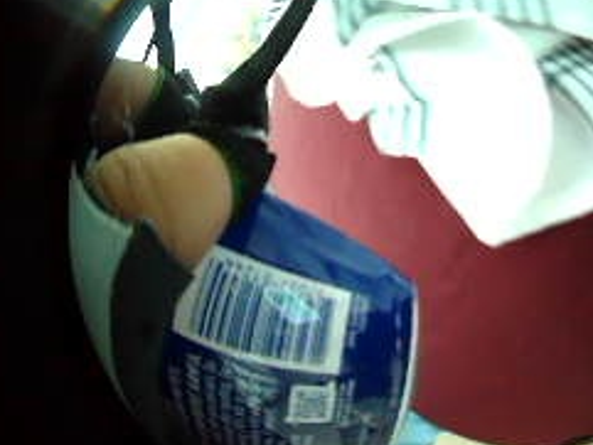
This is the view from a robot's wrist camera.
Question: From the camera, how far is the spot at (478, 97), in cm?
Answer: 5.2 cm.

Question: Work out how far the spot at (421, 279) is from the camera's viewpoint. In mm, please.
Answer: 136 mm.

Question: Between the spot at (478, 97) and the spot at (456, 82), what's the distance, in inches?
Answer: 0.5 in.

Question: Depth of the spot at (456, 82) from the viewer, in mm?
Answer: 57 mm.

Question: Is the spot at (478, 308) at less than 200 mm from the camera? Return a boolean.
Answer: True

